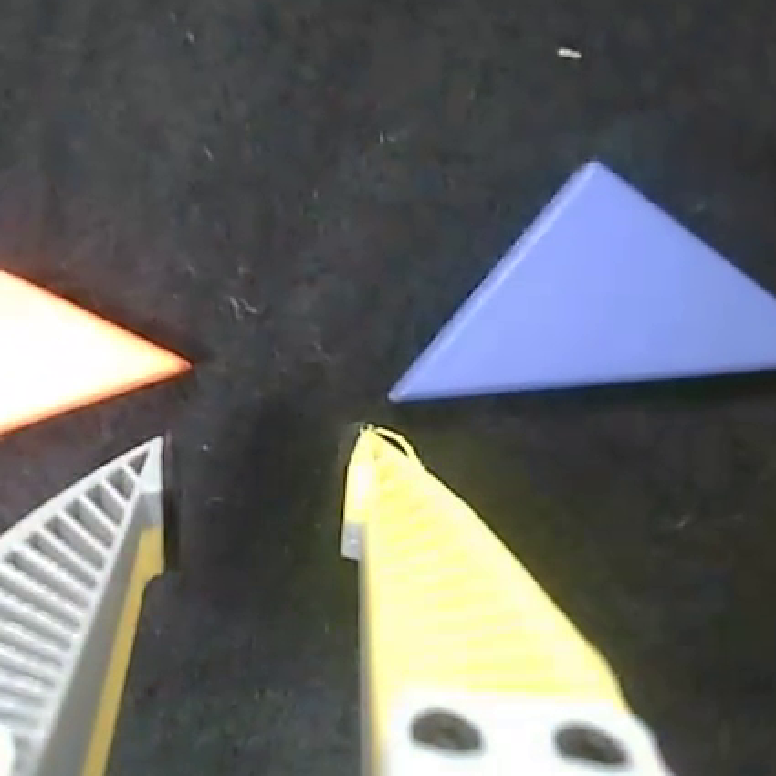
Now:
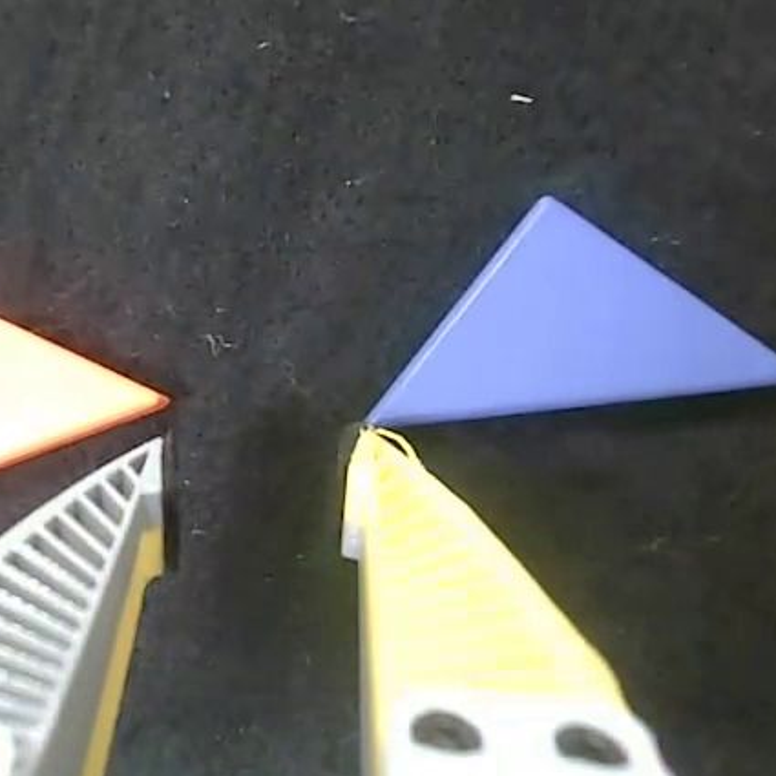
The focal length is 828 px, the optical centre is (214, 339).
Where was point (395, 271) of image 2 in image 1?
[428, 234]
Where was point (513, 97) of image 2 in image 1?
[561, 52]
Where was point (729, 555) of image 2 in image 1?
[755, 534]
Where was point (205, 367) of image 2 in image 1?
[226, 330]
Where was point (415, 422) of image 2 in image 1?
[444, 396]
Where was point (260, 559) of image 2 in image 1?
[279, 526]
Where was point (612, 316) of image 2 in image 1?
[657, 292]
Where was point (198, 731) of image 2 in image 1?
[213, 692]
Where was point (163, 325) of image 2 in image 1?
[182, 285]
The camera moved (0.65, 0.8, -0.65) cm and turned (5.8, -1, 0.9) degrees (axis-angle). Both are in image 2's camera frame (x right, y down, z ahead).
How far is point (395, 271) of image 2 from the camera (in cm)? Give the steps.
Match in image 1: (428, 234)
Lens distortion: small
Corrected for the turn = (428, 234) rotated by (-5.8, 1, -0.9) degrees = (441, 315)
Parallax in x = 441 - 395 = 46 px
Pixels from centre = 441 - 214 = 227 px
Depth = (focal length · move right - pixels from centre · move ahead) / parallax = (828 · 0.65 - 227 · (-0.65)) / 46 = (538.2 - (-147.55)) / 46 = 685.75 / 46 = 14.9 cm
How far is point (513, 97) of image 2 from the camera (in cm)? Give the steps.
Match in image 1: (561, 52)
Lens distortion: small
Corrected for the turn = (561, 52) rotated by (-5.8, 1, -0.9) degrees = (564, 136)
Parallax in x = 564 - 513 = 51 px
Pixels from centre = 564 - 214 = 350 px
Depth = (focal length · move right - pixels from centre · move ahead) / parallax = (828 · 0.65 - 350 · (-0.65)) / 51 = (538.2 - (-227.5)) / 51 = 765.7 / 51 = 15.0 cm
